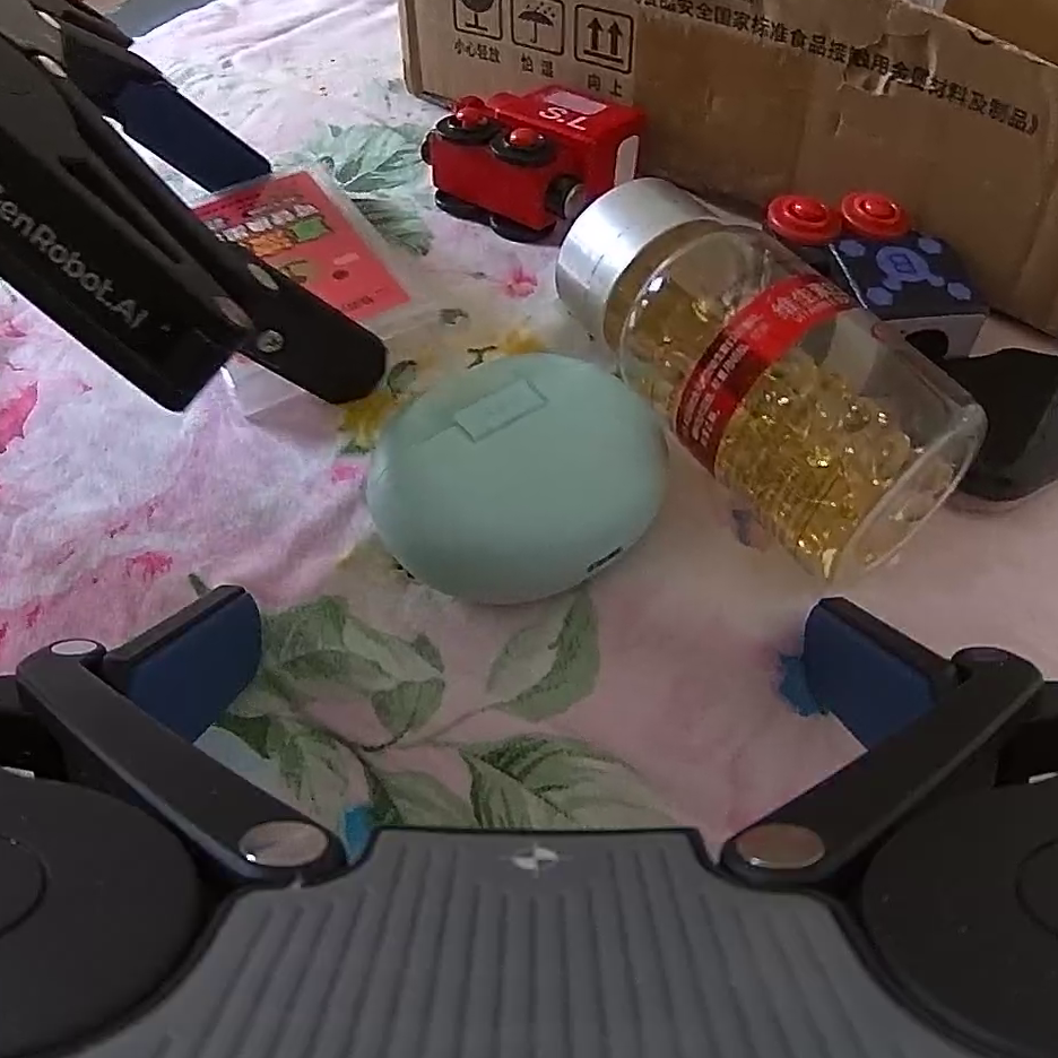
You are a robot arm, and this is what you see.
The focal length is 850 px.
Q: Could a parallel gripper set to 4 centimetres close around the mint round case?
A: No
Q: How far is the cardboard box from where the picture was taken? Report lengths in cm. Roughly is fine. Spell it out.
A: Twenty centimetres
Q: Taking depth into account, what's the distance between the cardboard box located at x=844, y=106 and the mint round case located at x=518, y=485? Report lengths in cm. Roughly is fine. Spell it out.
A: Fourteen centimetres
